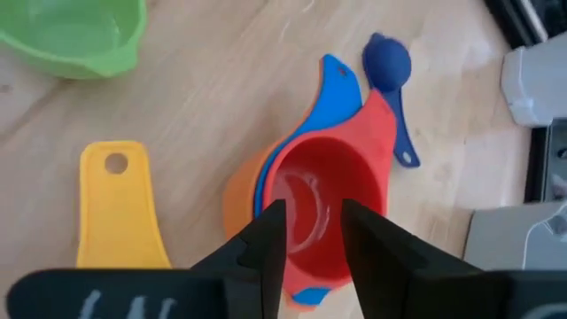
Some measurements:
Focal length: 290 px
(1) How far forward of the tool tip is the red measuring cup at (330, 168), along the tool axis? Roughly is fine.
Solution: Estimated 6 cm.
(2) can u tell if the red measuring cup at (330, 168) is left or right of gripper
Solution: For the red measuring cup at (330, 168), it's right.
